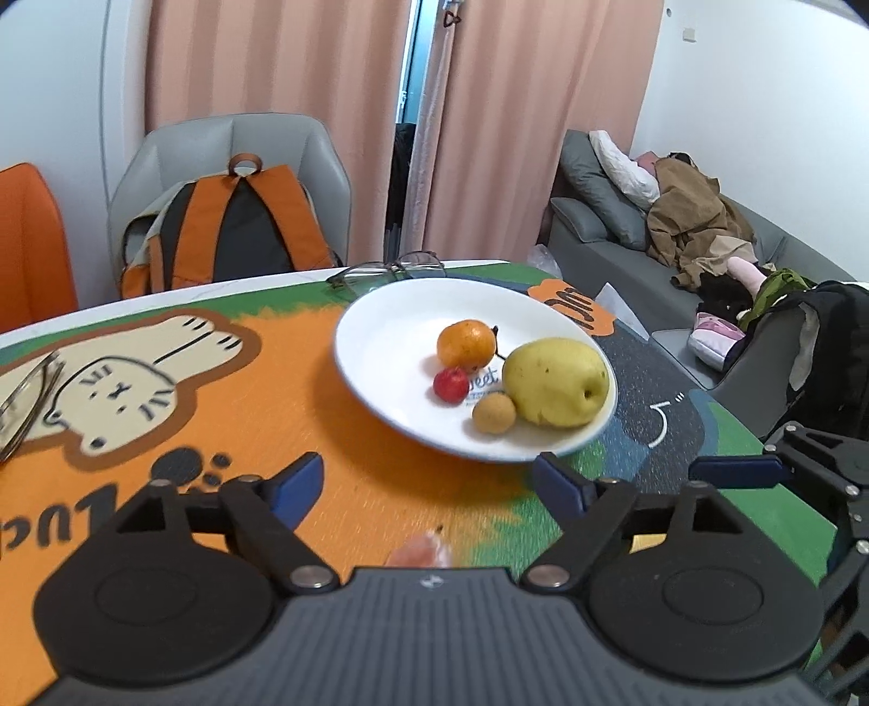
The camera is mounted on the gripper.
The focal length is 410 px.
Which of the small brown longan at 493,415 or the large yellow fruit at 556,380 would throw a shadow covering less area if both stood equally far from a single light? the small brown longan
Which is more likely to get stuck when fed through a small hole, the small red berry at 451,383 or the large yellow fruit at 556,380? the large yellow fruit
